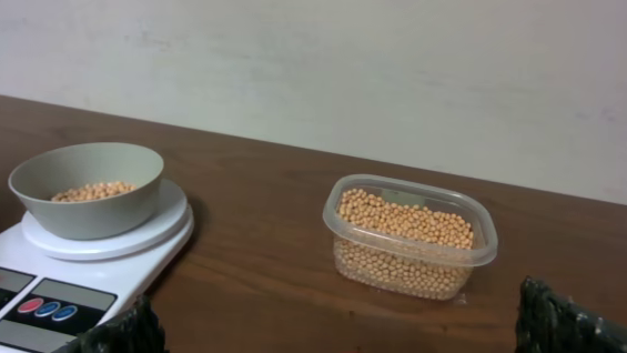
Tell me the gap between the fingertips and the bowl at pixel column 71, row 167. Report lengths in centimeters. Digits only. 36.8
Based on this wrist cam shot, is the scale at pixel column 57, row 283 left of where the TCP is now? Yes.
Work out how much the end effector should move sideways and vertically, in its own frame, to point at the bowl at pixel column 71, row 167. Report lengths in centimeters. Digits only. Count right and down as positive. -25.6, 4.8
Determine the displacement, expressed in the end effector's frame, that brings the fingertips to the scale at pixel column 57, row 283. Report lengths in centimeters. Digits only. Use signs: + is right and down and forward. -21.8, 11.0, 15.8
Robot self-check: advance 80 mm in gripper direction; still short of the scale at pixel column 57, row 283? Yes.
